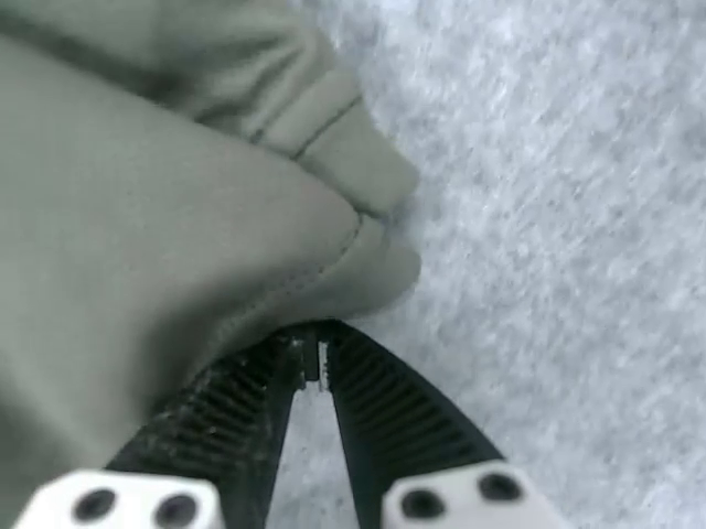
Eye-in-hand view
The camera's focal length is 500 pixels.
### What's the camera depth reading for the olive shirt at (145,211)? Round it.
10 cm.

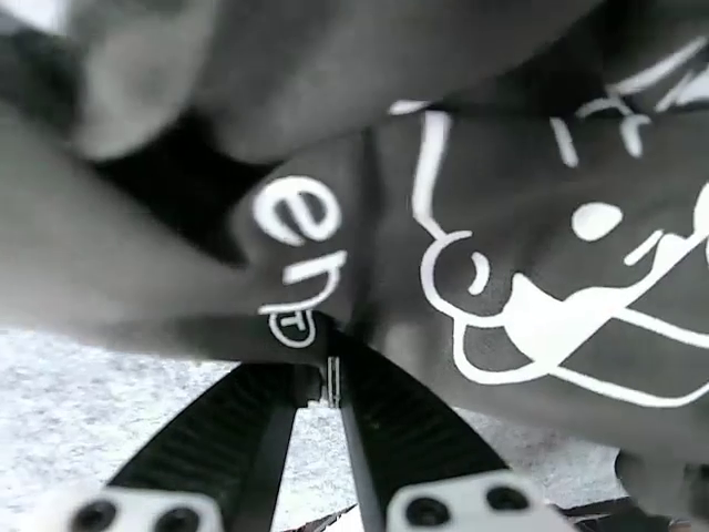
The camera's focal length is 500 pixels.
### What's the camera depth reading for pixel (290,399)? Round it.
11 cm.

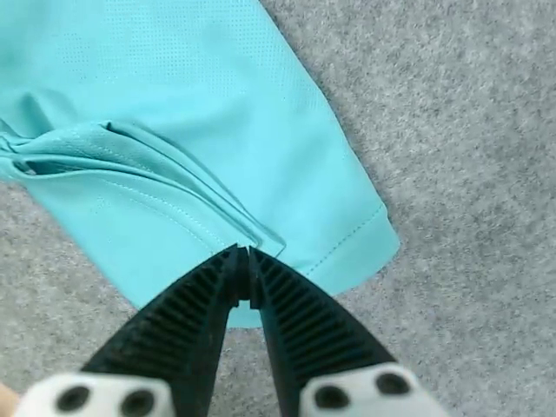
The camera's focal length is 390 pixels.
### What's the camera depth reading for the teal shirt at (175,96)? Round it.
18 cm.

